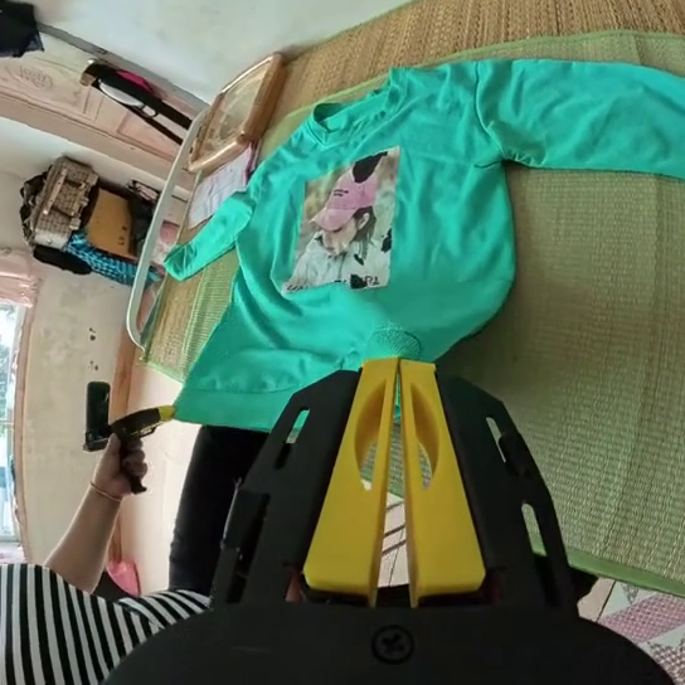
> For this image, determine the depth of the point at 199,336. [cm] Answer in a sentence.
The camera's distance to the point at 199,336 comes out to 97.6 cm.
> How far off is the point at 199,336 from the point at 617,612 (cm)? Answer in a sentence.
The 3D distance between the point at 617,612 and the point at 199,336 comes to 144.0 cm.
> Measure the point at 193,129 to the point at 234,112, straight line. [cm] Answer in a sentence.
The point at 234,112 lies at a distance from the point at 193,129 of about 25.5 cm.
